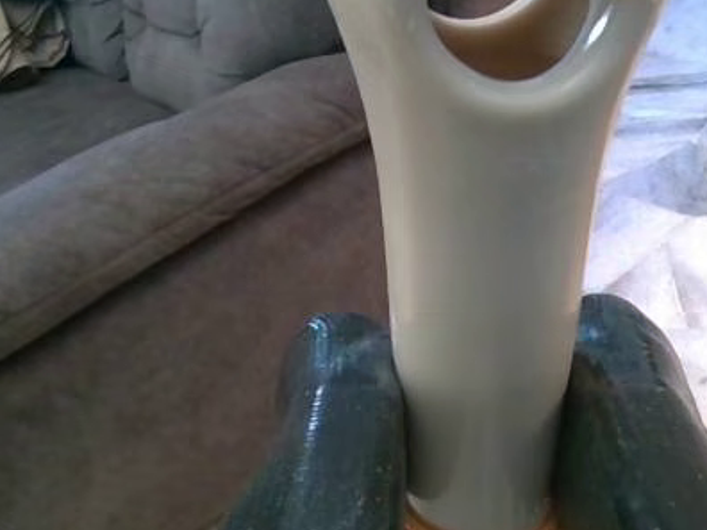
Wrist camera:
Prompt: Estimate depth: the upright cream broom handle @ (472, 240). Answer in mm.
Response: About 67 millimeters

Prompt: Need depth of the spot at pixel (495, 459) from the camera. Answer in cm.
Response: About 8.1 centimeters

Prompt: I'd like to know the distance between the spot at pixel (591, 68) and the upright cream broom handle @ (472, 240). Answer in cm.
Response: About 1.8 centimeters

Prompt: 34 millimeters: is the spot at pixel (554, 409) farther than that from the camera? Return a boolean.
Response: True

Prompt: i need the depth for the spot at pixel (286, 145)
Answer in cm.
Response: About 80.5 centimeters

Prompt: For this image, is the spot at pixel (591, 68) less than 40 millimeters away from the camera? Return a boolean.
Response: False

